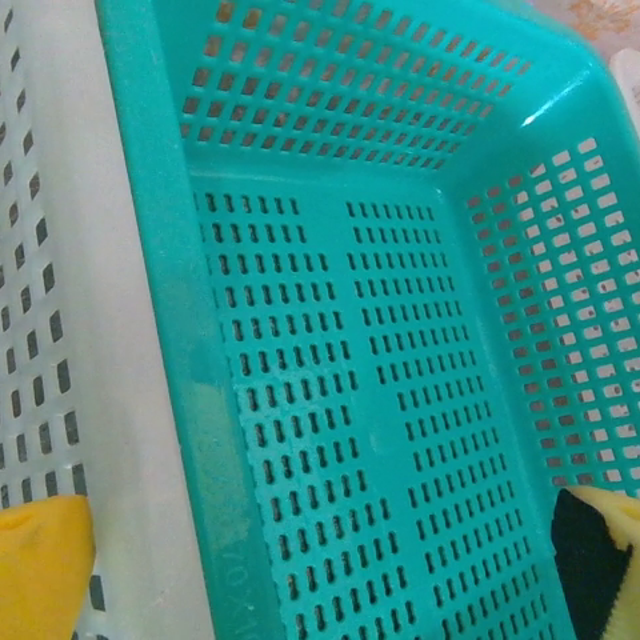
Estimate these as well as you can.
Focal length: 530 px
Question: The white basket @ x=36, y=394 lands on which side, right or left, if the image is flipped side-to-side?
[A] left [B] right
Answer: [B] right

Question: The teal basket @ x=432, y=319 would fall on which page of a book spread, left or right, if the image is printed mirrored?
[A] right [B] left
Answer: [B] left

